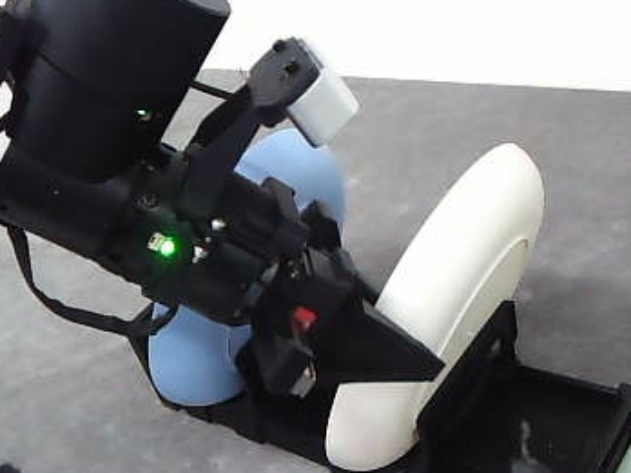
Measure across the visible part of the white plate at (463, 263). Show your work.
Actual size: about 18.5 cm
Edges: (331, 462), (532, 163)
Size in pixels = sqrt((532 - 331)^2 + (462 - 163)^2) = 360 px
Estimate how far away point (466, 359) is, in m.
0.467
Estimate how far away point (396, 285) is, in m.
0.371
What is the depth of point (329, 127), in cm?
32.5
